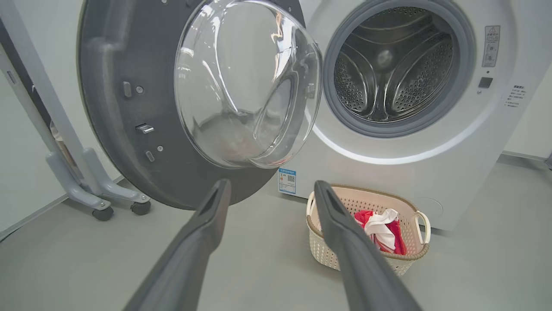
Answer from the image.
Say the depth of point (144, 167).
about 10.0 inches
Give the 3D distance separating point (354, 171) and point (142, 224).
about 28.2 inches
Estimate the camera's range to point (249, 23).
about 11.2 inches
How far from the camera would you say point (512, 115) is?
about 16.8 inches
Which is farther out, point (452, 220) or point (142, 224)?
point (142, 224)
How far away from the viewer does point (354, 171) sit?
about 25.3 inches
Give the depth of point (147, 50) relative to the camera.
about 8.8 inches
